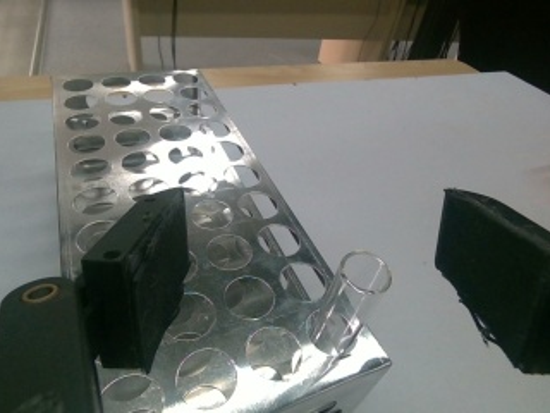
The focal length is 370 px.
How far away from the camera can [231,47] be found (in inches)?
92.62

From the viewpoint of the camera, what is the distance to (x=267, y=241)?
0.163 m

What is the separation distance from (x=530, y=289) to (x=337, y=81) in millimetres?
456

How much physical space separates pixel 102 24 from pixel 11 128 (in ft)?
8.310

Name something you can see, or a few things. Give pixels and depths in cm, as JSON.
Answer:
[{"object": "metal rack", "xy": [184, 178], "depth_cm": 18.6}]

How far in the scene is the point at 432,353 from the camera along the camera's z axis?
0.216 meters

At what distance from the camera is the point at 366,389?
141 millimetres

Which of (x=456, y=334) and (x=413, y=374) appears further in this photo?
(x=456, y=334)

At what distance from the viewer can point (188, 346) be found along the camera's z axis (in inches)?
4.83

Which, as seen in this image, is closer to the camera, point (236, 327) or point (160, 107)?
point (236, 327)

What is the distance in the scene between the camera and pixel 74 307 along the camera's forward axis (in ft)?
0.203

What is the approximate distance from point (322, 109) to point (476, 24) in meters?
1.271

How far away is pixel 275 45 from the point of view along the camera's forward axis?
2474 mm

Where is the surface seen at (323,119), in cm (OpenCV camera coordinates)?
(5.3, -9.4, 40.6)

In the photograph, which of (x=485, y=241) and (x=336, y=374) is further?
(x=336, y=374)

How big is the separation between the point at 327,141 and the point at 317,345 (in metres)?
0.270

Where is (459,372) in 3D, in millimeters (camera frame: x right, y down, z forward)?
(104, 94, 209)

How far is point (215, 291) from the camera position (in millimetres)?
140
